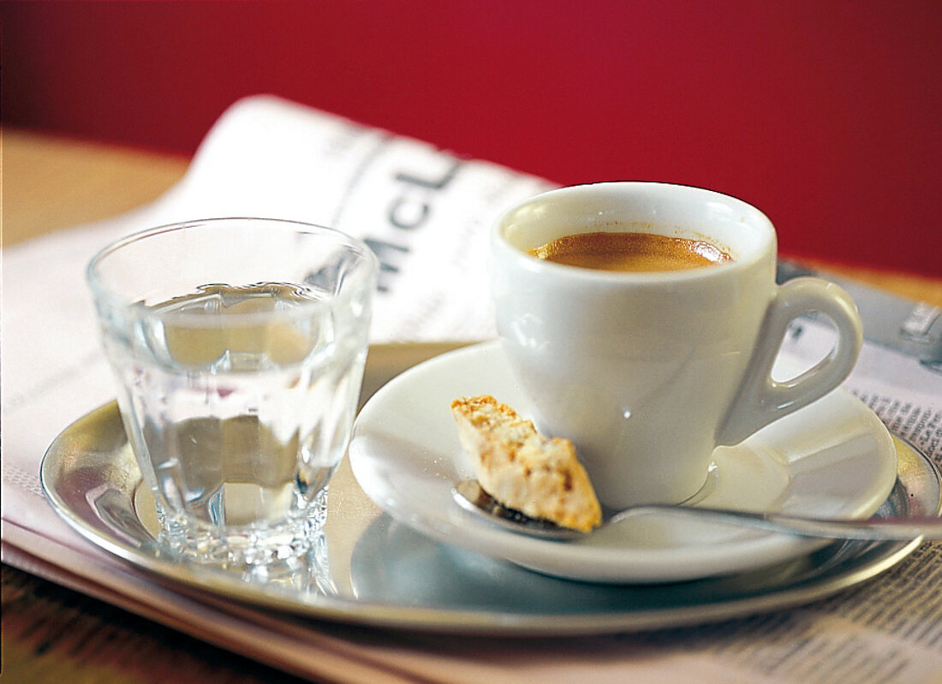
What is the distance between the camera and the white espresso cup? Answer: Close to 33.8 cm.
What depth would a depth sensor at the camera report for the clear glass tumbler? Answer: Estimated at 32.7 cm.
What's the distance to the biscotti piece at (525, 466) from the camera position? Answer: That's 33.9 cm.
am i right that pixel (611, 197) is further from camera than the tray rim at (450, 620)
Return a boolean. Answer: True
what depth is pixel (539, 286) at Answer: I'd estimate 34.2 cm.
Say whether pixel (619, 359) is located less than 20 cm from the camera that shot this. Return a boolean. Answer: False
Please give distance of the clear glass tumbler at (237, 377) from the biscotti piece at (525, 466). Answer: Straight line: 6.7 cm.
